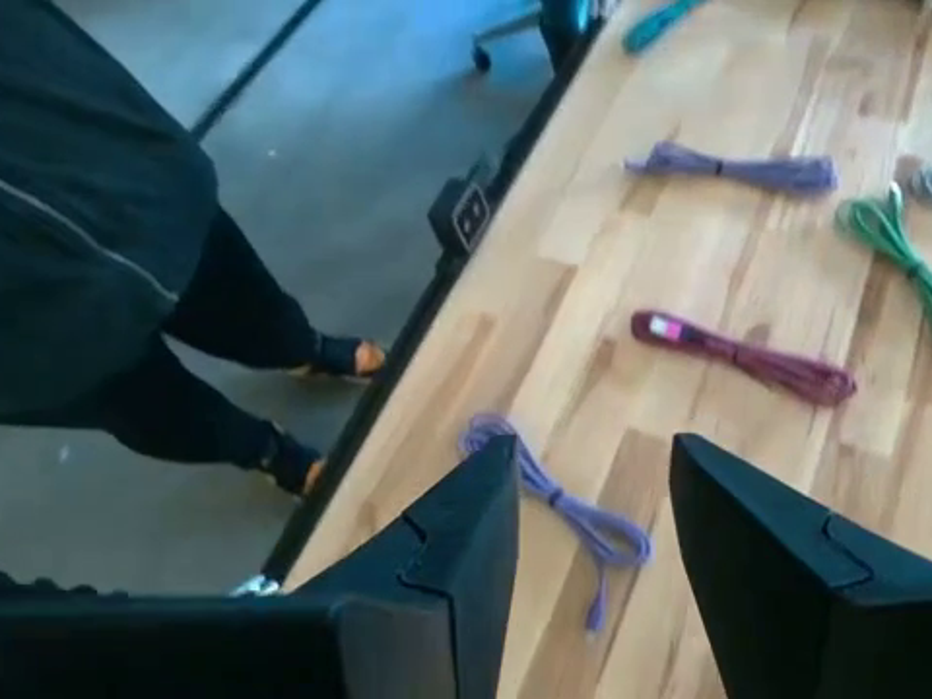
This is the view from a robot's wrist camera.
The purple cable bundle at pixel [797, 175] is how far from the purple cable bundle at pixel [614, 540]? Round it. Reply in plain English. Straight line: 35cm.
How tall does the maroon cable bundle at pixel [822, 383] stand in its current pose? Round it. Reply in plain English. It's 2cm tall.
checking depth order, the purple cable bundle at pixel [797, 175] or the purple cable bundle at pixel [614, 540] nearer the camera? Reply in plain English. Looks like the purple cable bundle at pixel [614, 540].
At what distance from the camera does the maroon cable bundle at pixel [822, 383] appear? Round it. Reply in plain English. Somewhere near 45cm.
